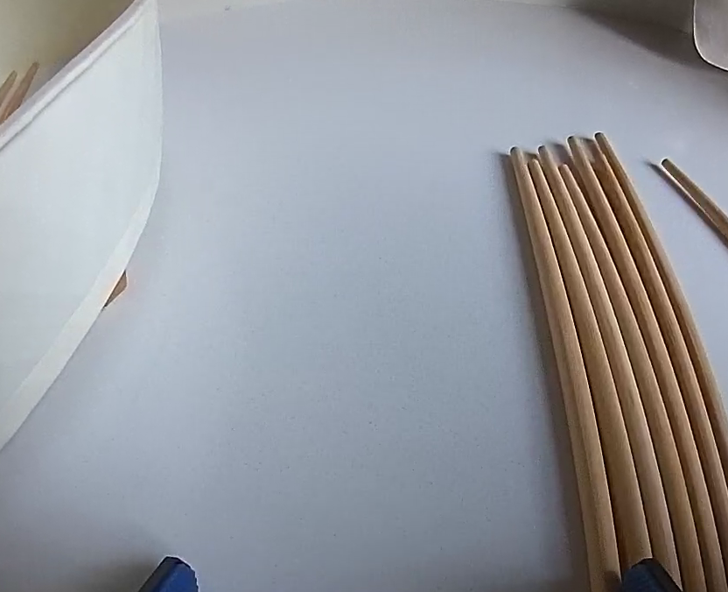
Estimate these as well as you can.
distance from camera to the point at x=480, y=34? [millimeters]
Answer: I'd estimate 282 millimeters.
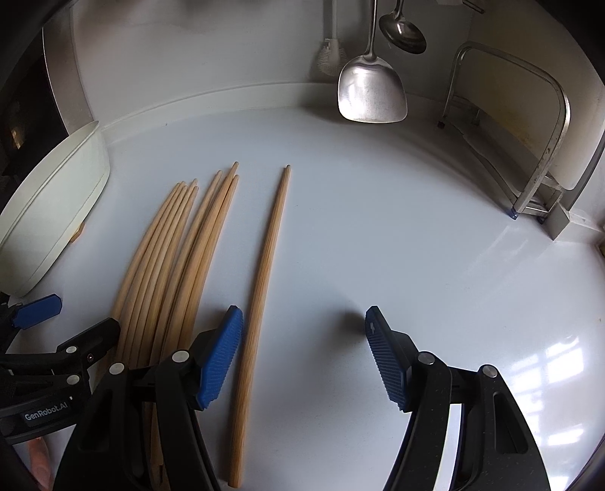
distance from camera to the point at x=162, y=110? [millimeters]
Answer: I'd estimate 288 millimeters.
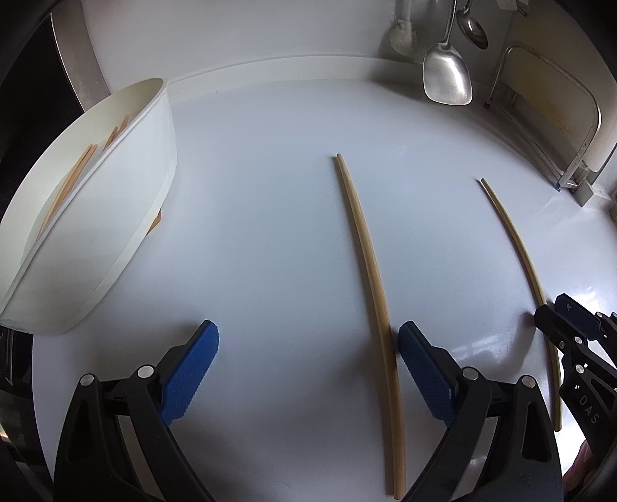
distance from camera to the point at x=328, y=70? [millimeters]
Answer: I'd estimate 269 millimeters.
